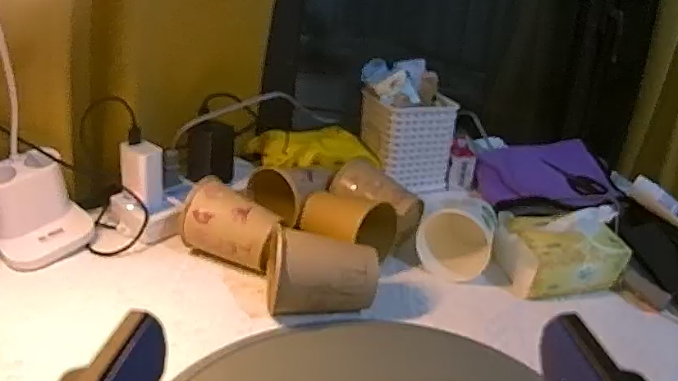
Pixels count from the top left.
Query: Is the brown paper cup near <318, 273> less wide than 0.047 metres?
[A] Yes
[B] No
Result: B
Query: If the brown paper cup near <318, 273> were pushed to the white basket near <409, 140>, would it move closer to the viewer or farther from the viewer?
[A] closer
[B] farther
Result: B
Query: With the brown paper cup near <318, 273> as the reference, is the white basket near <409, 140> down or up on screen?
[A] up
[B] down
Result: A
